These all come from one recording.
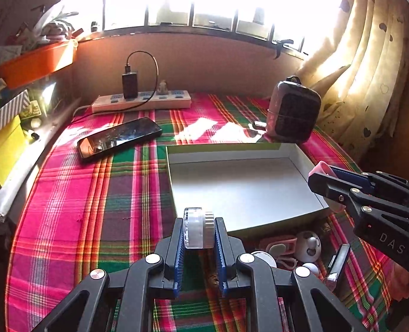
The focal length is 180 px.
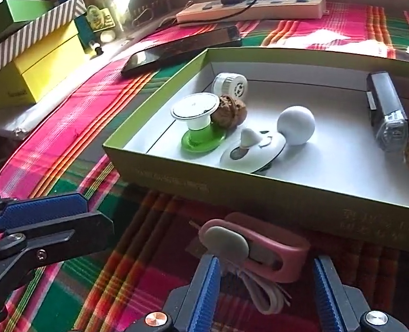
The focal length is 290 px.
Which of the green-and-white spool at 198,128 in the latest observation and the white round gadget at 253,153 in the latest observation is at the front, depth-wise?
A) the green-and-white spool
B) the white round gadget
B
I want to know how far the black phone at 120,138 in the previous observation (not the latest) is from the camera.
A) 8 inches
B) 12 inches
B
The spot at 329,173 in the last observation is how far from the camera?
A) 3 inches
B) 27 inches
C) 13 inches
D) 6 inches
D
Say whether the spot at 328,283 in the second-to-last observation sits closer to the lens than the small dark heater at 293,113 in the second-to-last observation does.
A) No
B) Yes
B
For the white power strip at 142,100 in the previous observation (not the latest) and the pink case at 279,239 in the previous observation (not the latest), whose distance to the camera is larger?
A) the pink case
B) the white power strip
B
